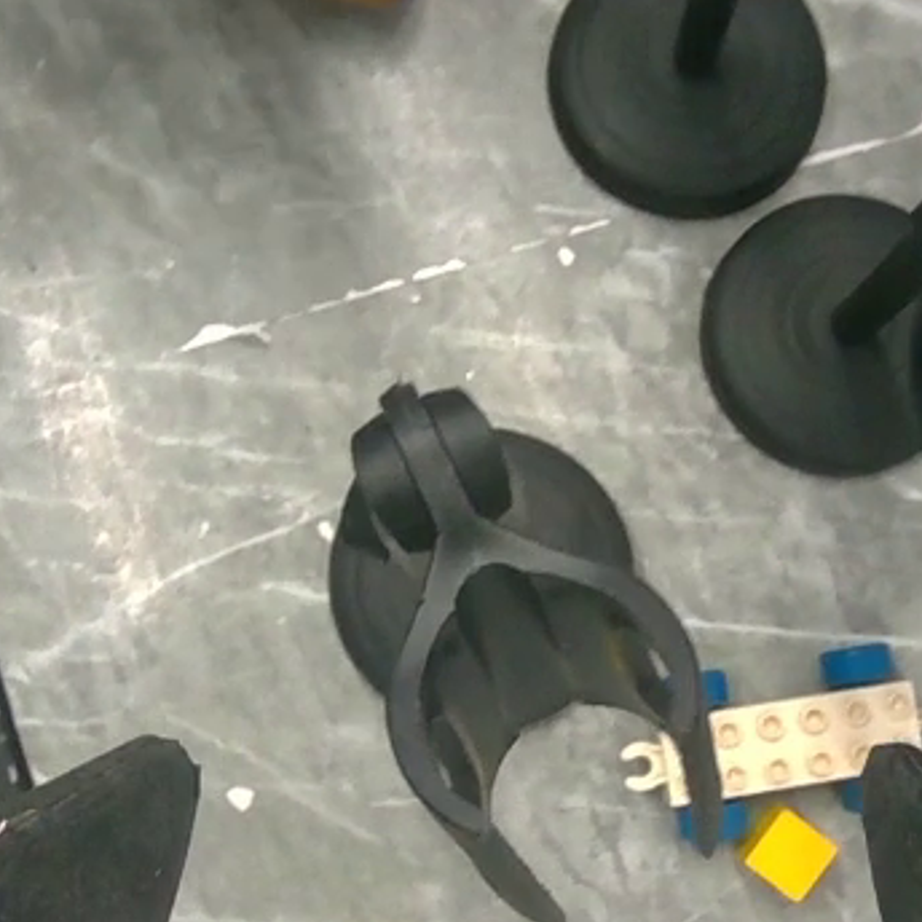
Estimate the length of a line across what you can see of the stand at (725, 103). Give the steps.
Physical size: about 10.7 cm
Opposite edges: (550, 103), (824, 103)
Apparent size = 824 - 550 = 274 px
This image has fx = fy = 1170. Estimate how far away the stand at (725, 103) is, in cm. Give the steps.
Distance = focal length * physical size / apparent size = 1170 * 10.7 / 274 = 45.7 cm
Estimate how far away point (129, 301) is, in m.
0.45
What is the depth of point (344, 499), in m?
0.45
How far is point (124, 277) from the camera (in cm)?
44.9
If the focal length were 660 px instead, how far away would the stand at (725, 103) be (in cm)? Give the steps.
Distance = focal length * physical size / apparent size = 660 * 10.7 / 274 = 25.8 cm
